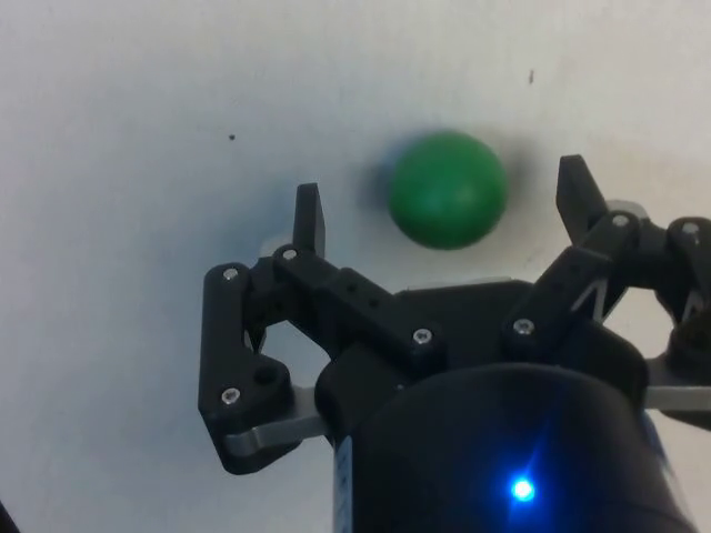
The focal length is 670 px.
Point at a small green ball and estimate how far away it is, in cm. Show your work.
Location: (447, 189)
Endpoints: (398, 227), (492, 151)
Size in pixels = √((492 - 398)² + (227 - 151)²) = 121 px
Real size ≈ 4.3 cm
Distance from the camera = focal length × real size / size in pixels = 670 × 4.3 / 121 = 23.8 cm
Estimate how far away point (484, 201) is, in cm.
23.6
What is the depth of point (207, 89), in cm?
25.1
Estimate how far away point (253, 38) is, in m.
0.238
